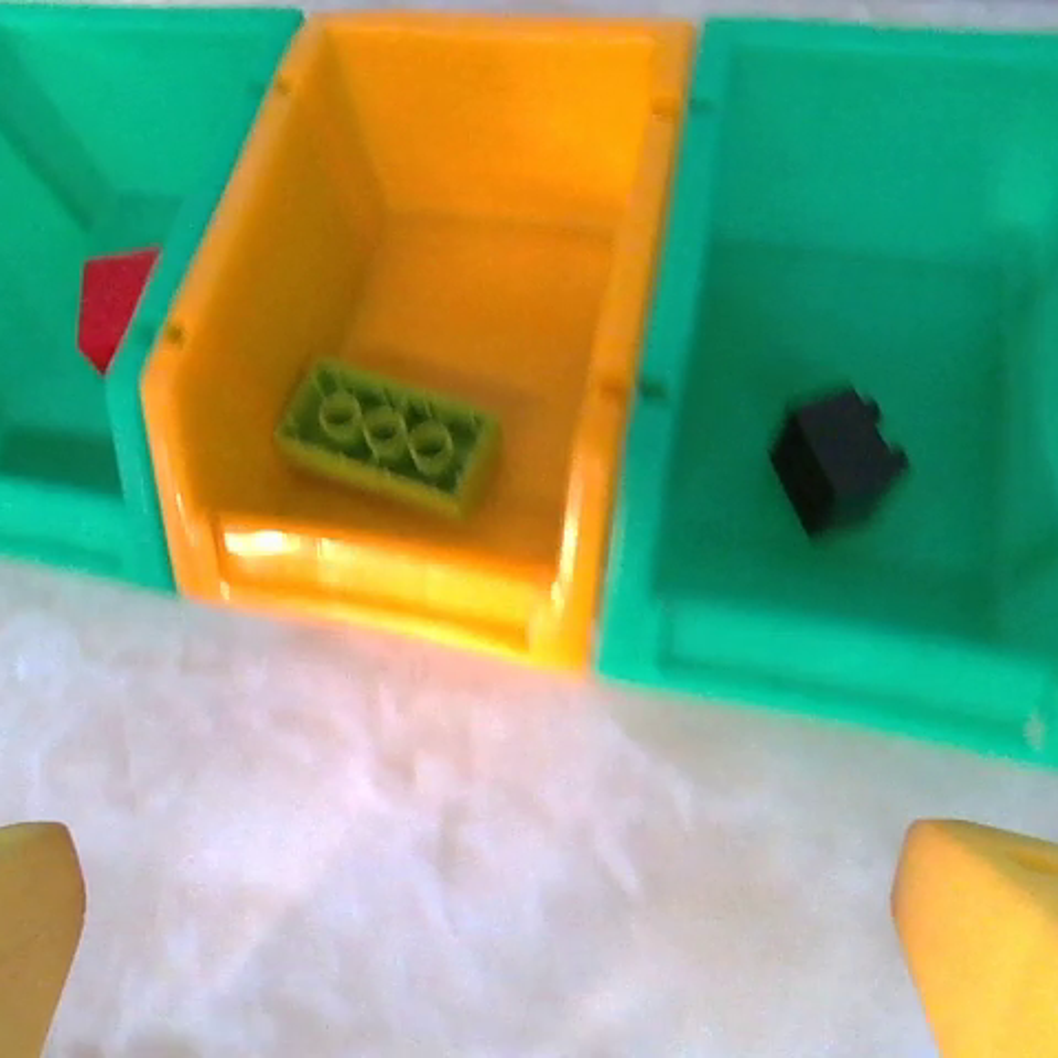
Operator: I need the width of the black brick at pixel [836, 459].
Options: 3.2 centimetres | 1.5 centimetres | 0.3 centimetres | 0.7 centimetres
Robot: 3.2 centimetres
Operator: What's the camera depth reading for the orange bin at pixel [463, 155]?
Options: 29.2 centimetres | 52.8 centimetres
Robot: 29.2 centimetres
Operator: I need the actual distance from the orange bin at pixel [463, 155] to the black brick at pixel [836, 459], not the on-screen one.
Options: 16.0 centimetres | 34.1 centimetres
Robot: 16.0 centimetres
Operator: If I drew a straight line from the red brick at pixel [115, 305] to the lime brick at pixel [389, 437], how long would it be?
Options: 16.6 centimetres | 10.6 centimetres
Robot: 10.6 centimetres
Operator: Quick one: depth of the lime brick at pixel [389, 437]?
Options: 27.2 centimetres | 17.8 centimetres
Robot: 27.2 centimetres
Operator: For this image, determine the depth of the black brick at pixel [836, 459].
Options: 89.3 centimetres | 57.3 centimetres | 36.7 centimetres | 23.5 centimetres
Robot: 23.5 centimetres
